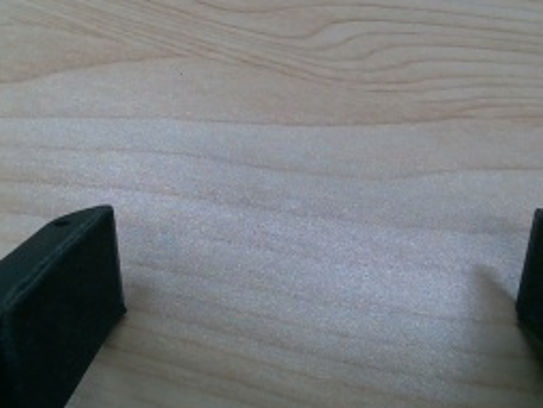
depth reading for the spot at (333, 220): 0.106 m
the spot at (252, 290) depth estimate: 0.099 m
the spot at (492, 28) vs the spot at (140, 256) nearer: The spot at (140, 256)
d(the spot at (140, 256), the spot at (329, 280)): 0.042 m
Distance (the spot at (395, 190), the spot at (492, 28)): 0.063 m
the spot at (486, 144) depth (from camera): 0.114 m
